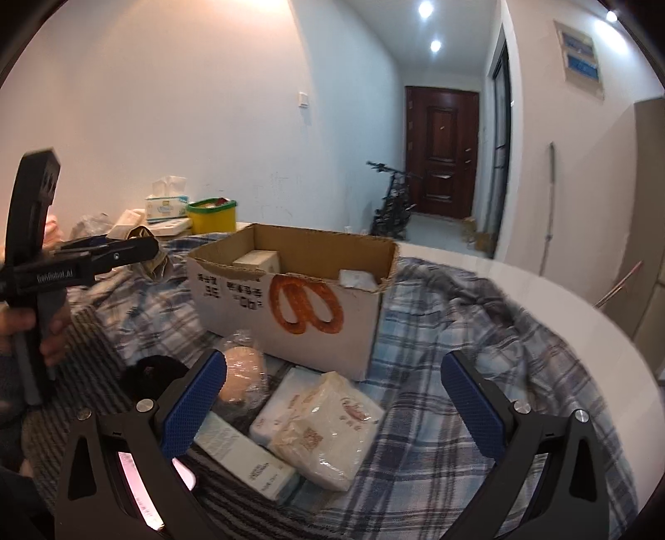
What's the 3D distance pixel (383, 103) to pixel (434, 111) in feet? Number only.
4.3
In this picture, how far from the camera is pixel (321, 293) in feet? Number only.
0.6
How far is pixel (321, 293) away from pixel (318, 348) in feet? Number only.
0.2
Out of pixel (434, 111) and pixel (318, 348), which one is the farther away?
pixel (434, 111)
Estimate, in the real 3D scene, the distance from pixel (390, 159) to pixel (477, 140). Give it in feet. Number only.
5.0
